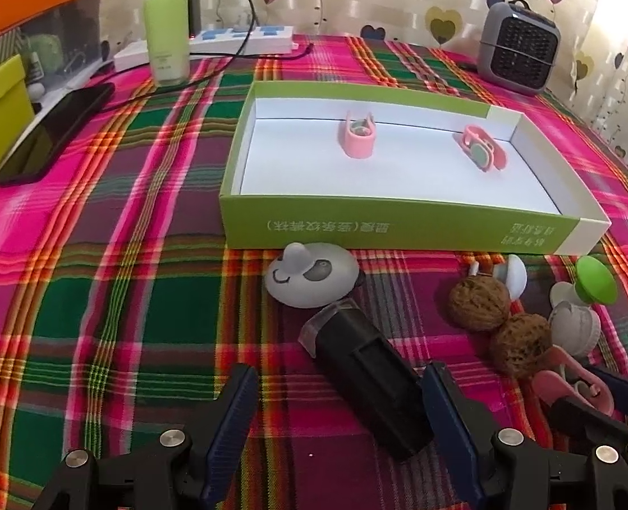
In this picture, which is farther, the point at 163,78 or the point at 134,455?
the point at 163,78

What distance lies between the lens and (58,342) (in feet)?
0.452

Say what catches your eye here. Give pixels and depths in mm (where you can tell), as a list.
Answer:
- green bottle (165,40): 289 mm
- grey heater (520,46): 352 mm
- power strip (238,37): 380 mm
- phone (53,131)
- black block (368,381): 118 mm
- green-walled white box (397,231): 170 mm

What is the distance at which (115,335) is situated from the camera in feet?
0.472

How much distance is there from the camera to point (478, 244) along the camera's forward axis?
179mm

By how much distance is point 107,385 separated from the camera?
127 mm

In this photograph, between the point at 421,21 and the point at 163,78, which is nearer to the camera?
the point at 163,78

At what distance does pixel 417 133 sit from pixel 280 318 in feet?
0.657

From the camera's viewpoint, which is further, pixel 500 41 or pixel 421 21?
pixel 421 21

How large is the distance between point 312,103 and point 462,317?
199 millimetres

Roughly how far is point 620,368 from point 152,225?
0.963 feet

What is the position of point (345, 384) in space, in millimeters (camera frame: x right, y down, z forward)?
(12, 48, 122)

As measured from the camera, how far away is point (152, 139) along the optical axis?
9.92 inches

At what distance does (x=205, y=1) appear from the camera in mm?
454

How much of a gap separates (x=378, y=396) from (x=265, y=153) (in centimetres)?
18.0

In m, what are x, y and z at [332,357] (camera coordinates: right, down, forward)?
(0.007, 0.038, 0.125)

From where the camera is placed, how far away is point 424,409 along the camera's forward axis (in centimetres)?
11.1

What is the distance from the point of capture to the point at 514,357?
128mm
